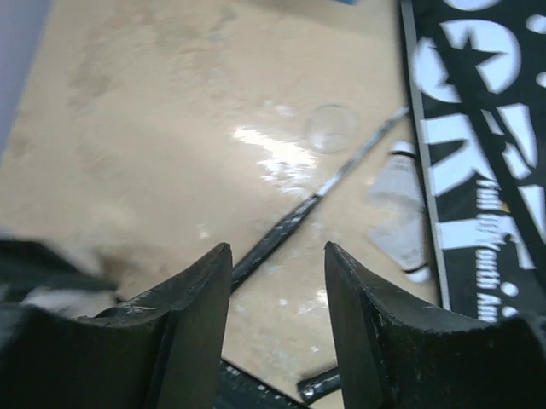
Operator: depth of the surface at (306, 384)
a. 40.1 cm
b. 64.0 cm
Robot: a
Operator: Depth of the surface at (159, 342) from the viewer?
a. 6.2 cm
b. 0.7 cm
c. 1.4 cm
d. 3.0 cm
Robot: a
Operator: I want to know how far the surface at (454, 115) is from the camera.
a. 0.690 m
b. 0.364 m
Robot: b
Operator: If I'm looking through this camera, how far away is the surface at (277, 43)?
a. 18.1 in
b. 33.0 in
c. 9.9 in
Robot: a
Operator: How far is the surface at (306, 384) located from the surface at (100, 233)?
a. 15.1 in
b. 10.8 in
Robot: a
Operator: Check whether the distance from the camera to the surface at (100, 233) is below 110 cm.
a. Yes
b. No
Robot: a
